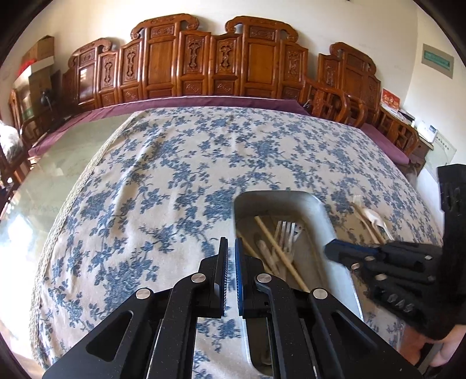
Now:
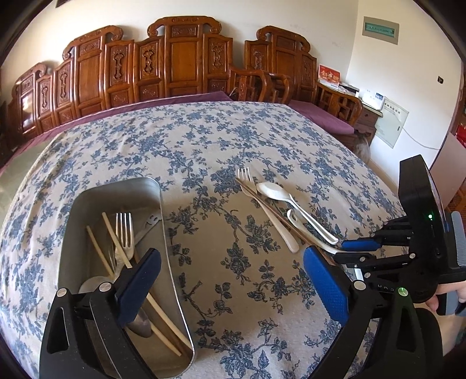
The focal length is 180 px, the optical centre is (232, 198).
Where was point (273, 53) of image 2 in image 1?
[343, 71]
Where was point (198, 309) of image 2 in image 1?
hidden
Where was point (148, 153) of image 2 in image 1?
[270, 159]
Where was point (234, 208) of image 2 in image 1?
[351, 227]
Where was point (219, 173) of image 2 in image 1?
[335, 194]
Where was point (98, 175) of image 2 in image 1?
[218, 170]
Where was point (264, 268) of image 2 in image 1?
hidden
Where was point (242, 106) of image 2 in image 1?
[329, 126]
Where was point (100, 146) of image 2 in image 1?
[206, 138]
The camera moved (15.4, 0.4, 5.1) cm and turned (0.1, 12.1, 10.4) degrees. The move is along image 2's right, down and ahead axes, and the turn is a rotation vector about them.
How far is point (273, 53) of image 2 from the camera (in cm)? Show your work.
In image 1: (343, 71)
Lens distortion: too large to triangulate
Estimated depth ≈ 105.8 cm
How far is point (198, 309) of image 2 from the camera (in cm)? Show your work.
In image 1: hidden, so can't triangulate
Estimated depth ≈ 15.3 cm
